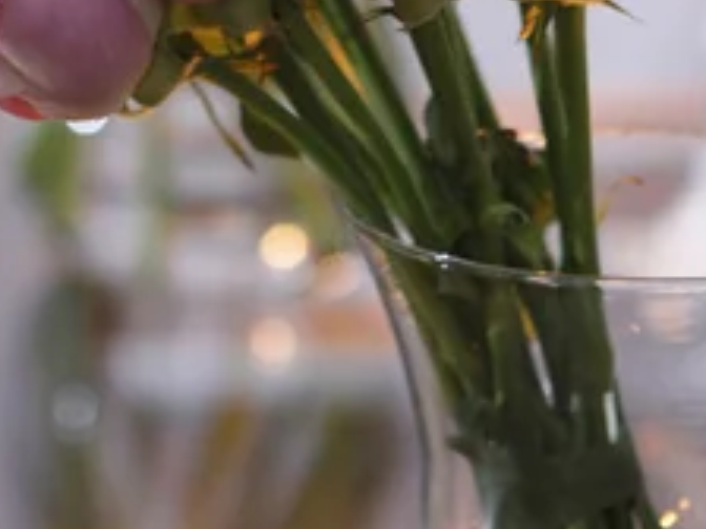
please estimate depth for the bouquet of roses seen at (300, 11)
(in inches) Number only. 30.5
